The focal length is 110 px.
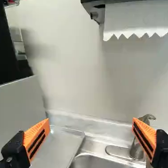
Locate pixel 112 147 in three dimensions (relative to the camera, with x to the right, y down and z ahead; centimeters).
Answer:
(13.4, 29.8, 46.2)

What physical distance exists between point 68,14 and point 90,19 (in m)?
0.094

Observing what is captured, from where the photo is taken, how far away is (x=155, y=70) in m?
0.401

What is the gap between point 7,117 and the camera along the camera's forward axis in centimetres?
38.8

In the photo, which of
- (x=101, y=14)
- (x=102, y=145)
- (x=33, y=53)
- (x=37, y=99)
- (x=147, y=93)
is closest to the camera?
(x=101, y=14)

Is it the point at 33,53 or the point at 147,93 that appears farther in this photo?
the point at 33,53

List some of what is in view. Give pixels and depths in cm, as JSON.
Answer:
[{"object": "shallow metal tray", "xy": [58, 148], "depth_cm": 47.4}]

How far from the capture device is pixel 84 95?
1.774ft

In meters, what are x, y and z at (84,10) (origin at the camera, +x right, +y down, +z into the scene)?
(0.004, -0.275, 0.433)

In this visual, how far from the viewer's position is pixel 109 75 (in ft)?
1.538

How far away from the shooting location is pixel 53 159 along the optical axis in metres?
0.421

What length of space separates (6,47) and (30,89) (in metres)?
0.177

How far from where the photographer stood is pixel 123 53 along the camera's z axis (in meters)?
0.426

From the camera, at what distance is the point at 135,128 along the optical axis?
0.155 meters

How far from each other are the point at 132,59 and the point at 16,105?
489 millimetres

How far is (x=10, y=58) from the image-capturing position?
0.414 m

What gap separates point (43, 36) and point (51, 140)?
1.674 ft

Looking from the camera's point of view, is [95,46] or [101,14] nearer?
[101,14]
